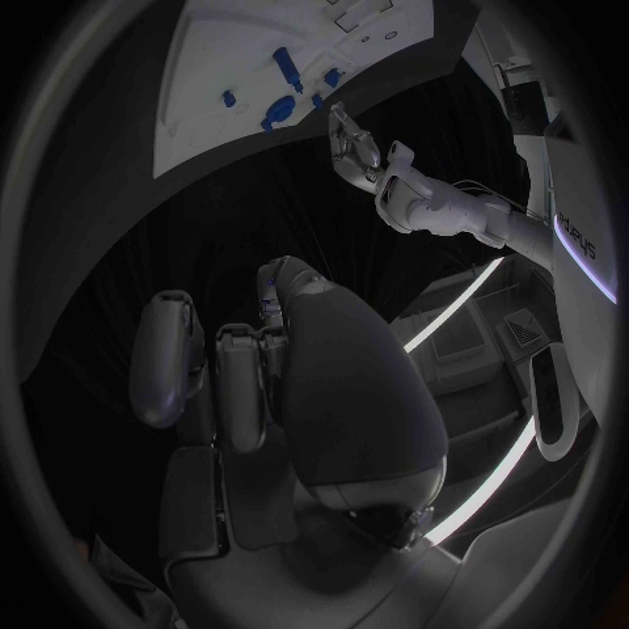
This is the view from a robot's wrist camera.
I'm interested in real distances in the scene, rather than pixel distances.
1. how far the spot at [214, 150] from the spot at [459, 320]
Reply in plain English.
The spot at [214, 150] and the spot at [459, 320] sit about 275.9 cm from each other.
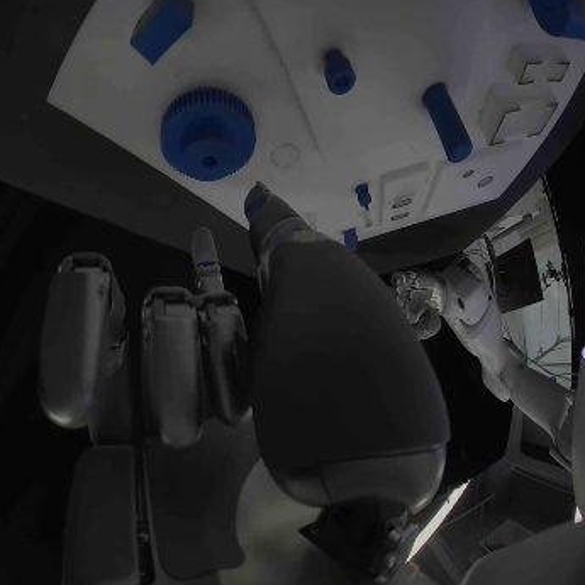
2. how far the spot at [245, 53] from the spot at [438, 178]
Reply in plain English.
The spot at [245, 53] and the spot at [438, 178] sit about 22.7 cm from each other.
